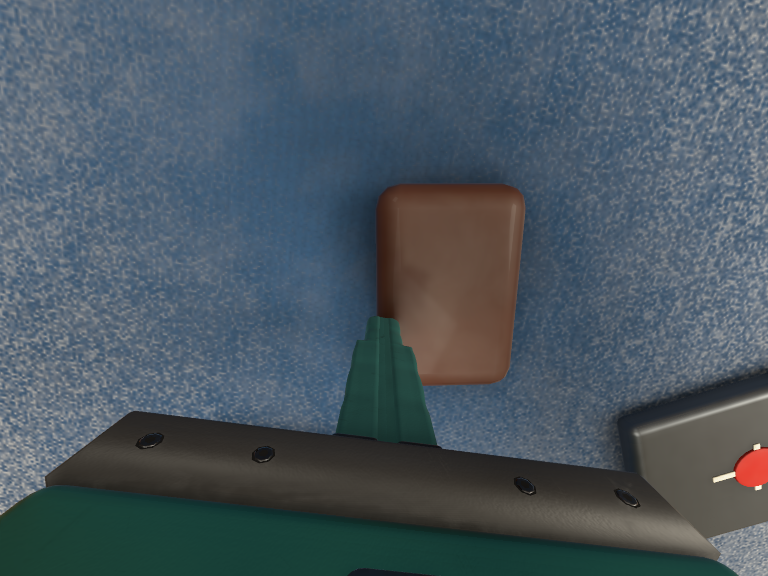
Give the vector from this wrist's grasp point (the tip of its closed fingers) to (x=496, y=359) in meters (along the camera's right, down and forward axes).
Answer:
(0.089, 0.024, 0.021)

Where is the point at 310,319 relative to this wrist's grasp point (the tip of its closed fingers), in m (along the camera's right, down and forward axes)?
(-0.062, -0.004, 0.050)

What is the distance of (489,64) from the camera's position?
21.6 centimetres

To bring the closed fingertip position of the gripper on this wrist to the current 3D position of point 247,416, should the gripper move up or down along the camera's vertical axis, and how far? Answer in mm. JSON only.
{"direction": "down", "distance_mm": 89}

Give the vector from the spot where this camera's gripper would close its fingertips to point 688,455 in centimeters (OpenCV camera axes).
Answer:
(28.6, 12.5, 6.8)

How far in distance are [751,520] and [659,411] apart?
162 millimetres

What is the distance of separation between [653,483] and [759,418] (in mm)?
109

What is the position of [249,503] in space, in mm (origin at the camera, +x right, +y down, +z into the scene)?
(-25, 39, 54)

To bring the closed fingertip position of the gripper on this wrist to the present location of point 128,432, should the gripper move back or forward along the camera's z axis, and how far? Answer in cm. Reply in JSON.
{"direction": "back", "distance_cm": 14.2}

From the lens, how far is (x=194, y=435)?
0.066 m

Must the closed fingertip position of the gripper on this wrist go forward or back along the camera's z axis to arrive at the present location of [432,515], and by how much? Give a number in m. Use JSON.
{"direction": "back", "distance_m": 0.150}

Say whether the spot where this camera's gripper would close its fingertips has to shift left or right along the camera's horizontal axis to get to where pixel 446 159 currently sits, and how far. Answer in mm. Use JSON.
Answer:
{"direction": "right", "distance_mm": 51}

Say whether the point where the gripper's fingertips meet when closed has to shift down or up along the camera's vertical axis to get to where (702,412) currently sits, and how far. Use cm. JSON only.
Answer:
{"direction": "down", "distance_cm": 8.1}

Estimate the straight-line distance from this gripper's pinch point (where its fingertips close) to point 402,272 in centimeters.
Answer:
4.6

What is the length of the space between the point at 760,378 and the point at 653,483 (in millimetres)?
140

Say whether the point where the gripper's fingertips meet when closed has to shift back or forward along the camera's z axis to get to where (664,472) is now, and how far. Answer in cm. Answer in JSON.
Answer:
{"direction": "forward", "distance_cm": 7.1}

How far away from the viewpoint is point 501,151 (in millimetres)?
230

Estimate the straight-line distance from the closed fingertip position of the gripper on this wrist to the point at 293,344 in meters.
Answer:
0.098

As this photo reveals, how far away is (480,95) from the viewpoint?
0.221m

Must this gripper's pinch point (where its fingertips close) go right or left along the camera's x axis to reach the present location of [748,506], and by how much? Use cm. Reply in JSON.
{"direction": "right", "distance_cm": 36.3}
